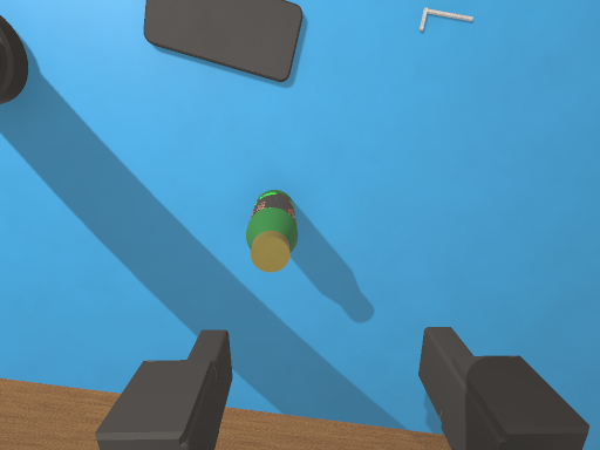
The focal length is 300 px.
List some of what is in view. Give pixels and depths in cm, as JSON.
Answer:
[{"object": "hex key", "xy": [442, 14], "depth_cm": 29.7}, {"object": "bottle", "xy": [272, 231], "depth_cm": 23.6}, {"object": "phone", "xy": [229, 32], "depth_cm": 28.7}]

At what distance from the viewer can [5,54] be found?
27.3cm

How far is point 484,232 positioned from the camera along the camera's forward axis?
0.38 metres

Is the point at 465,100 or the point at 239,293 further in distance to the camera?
the point at 239,293

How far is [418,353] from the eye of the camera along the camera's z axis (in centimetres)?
43.3

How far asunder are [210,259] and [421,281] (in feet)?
0.89

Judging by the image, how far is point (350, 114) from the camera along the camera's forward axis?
32.4cm

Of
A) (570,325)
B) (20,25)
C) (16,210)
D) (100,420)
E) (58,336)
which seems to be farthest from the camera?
(100,420)

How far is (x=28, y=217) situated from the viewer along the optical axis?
0.34m

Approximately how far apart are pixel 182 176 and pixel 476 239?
364mm

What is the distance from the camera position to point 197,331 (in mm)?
401

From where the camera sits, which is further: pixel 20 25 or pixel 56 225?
pixel 56 225

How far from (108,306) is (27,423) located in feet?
4.53

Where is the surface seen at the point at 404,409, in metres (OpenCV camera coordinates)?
(0.162, 0.286, 0.467)

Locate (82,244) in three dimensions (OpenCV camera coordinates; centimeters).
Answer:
(-25.5, 2.3, 35.4)

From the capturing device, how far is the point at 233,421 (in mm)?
1270

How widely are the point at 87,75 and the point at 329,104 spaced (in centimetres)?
24.5

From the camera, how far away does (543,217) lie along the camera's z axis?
0.38 metres
